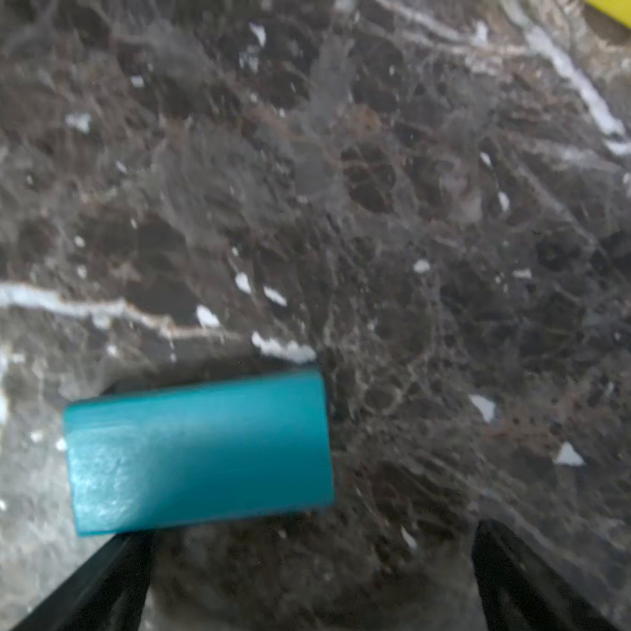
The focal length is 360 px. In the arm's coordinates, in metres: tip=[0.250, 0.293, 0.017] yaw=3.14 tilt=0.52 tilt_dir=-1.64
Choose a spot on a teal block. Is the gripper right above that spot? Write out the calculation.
Teal block: at (211, 451)
Spot straight below the gripper: (309, 530)
Offset right in the picture ~ -0.023 m
Offset up in the picture ~ 0.024 m
Picture right, in the arm's axes = (cos(yaw), sin(yaw)) = (cos(3.14), sin(3.14)) = (-1.000, 0.002)
Picture up, in the arm's axes = (-sin(yaw), cos(yaw)) = (-0.002, -1.000)
Move = offset right * picture right + offset up * picture up = -0.023 * (-1.000, 0.002) + 0.024 * (-0.002, -1.000) = (0.023, -0.024) m
Goal = tip + move = (0.250, 0.293) + (0.023, -0.024) = (0.273, 0.269) m
Distance to move = sqrt(0.023**2 + (-0.024)**2) = 0.033 m
Lined up (within 0.02 m)? 0.033 >= 0.02, so no
